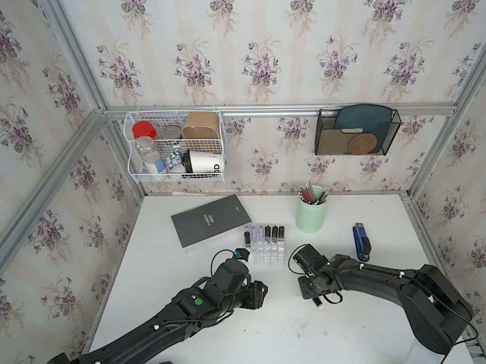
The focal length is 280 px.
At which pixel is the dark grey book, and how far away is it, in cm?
(195, 225), 107.9 cm
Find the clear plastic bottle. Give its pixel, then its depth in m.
(149, 157), 0.929 m
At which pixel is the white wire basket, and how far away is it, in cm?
(182, 144), 94.5 cm
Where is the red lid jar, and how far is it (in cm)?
(140, 128), 93.0 cm
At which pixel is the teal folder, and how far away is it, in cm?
(368, 118), 94.4 cm
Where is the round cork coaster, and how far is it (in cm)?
(359, 144), 99.4 cm
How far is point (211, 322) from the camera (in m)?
0.58
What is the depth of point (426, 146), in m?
1.09
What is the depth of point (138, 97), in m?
0.95
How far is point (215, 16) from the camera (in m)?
0.79
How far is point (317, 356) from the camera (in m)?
0.82
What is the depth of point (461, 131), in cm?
98.2
